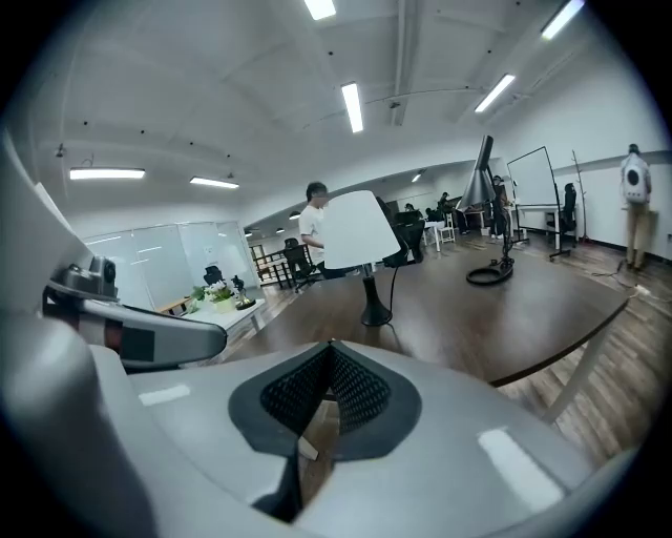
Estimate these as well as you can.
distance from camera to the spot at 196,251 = 314 centimeters
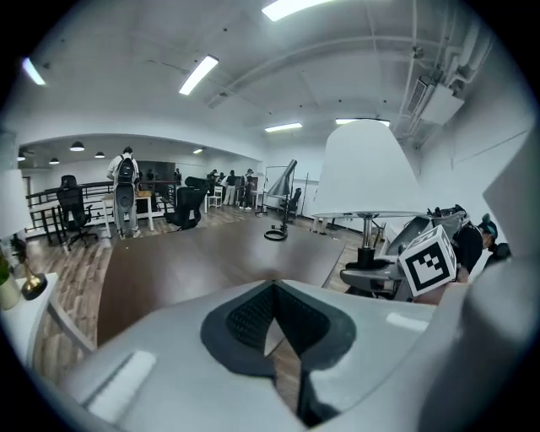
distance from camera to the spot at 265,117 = 332 centimeters
